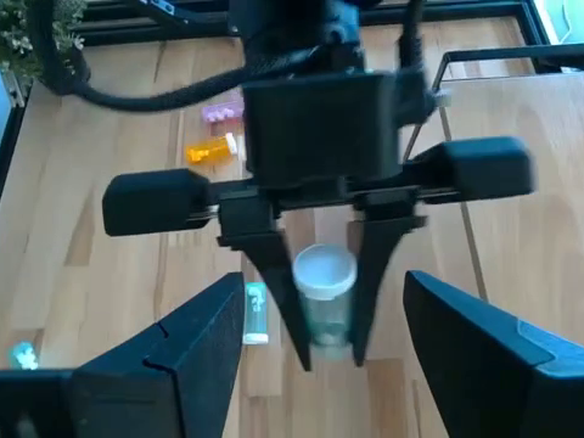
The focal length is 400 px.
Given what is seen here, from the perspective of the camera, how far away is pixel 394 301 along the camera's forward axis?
42.8 centimetres

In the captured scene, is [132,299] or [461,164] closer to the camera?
[461,164]

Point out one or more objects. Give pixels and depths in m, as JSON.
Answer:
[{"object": "teal bottle", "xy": [323, 292], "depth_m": 0.182}]

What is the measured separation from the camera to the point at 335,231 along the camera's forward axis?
0.464 m

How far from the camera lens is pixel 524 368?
6.0 cm

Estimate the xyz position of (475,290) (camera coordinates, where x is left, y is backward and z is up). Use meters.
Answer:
(-0.150, -0.321, -0.058)

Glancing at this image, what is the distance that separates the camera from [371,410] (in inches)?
15.33

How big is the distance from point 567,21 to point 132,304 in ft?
2.238

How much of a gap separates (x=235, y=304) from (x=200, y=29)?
23.19 inches

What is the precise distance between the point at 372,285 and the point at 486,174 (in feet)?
0.241

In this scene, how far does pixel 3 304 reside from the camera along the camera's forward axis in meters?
0.448

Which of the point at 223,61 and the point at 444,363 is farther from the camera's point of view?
the point at 223,61

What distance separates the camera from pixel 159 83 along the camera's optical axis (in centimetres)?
56.2

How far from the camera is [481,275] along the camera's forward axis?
0.290m

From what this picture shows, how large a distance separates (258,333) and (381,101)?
0.343 m

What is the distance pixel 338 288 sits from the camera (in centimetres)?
18.2

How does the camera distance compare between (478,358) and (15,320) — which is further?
(15,320)

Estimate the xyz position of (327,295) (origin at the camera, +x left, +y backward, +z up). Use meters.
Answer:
(-0.017, -0.183, -0.035)
